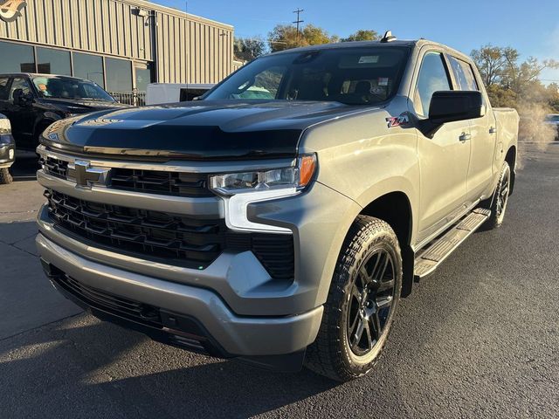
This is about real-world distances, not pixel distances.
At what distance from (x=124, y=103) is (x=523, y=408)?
1756cm

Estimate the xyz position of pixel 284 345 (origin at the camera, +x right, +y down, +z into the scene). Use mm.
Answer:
(21, 588, 1995)

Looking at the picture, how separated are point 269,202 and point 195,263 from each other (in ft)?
1.39

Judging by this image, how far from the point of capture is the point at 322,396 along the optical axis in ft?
8.08

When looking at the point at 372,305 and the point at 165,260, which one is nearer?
the point at 165,260

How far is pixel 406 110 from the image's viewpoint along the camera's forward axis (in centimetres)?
292

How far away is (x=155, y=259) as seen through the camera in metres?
2.08

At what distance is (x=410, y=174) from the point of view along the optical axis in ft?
9.04

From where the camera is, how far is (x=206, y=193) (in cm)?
194

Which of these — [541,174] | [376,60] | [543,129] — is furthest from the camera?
[543,129]

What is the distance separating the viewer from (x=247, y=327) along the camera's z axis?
76.5 inches

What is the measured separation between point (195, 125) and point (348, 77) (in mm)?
1649

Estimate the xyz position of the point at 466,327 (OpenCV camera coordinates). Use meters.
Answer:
(1.33, 0.84, 3.27)

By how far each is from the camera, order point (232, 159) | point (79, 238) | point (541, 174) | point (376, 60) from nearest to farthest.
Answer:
point (232, 159)
point (79, 238)
point (376, 60)
point (541, 174)

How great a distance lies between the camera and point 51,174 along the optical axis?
2.69 m

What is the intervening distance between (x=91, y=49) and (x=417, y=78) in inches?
621

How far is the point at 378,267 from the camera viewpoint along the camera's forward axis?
2648 mm

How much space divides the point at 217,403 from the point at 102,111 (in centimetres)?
185

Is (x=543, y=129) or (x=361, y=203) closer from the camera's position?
(x=361, y=203)

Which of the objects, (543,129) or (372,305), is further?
(543,129)

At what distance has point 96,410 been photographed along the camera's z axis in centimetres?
234

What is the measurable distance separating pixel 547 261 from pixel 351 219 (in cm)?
351

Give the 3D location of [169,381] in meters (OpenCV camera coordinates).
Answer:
(-0.61, 0.97, 2.59)
